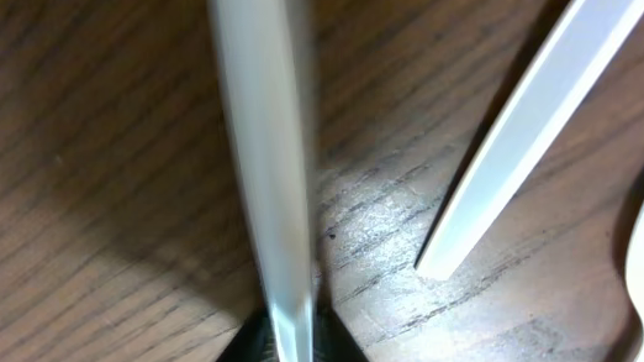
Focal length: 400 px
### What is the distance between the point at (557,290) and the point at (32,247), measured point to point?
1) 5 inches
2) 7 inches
1

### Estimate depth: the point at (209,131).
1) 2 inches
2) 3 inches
2

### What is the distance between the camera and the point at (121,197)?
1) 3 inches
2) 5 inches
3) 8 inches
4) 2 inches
1

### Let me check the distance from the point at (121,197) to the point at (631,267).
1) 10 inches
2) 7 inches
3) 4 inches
3

